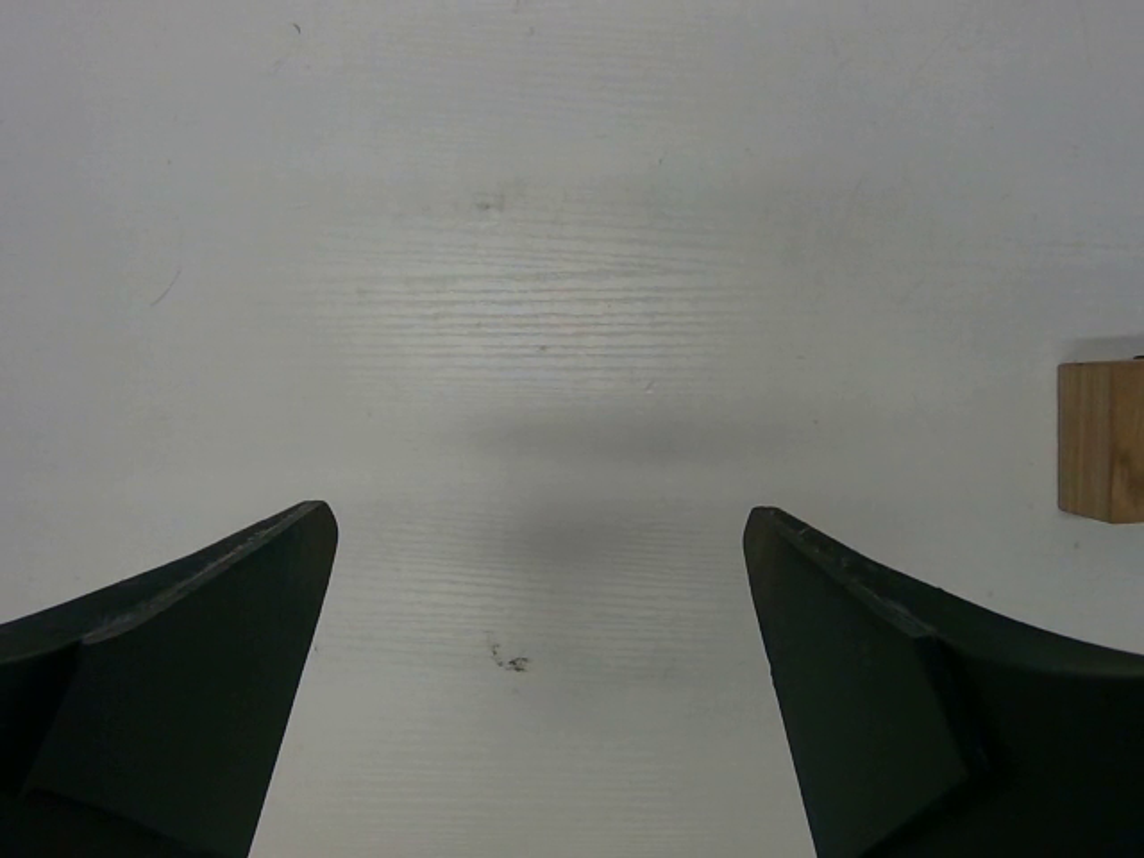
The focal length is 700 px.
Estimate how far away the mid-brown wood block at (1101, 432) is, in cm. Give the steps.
Physical span ≈ 5.7 cm
Endpoints: (1101, 363), (1101, 519)
Span in the image = 519 − 363 = 156 px
Depth = focal length × physical span ÷ span in the image = 700 × 5.7 ÷ 156 = 25.6 cm
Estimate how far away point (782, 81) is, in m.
0.269
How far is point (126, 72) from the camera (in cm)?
27.6
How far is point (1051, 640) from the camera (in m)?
0.078
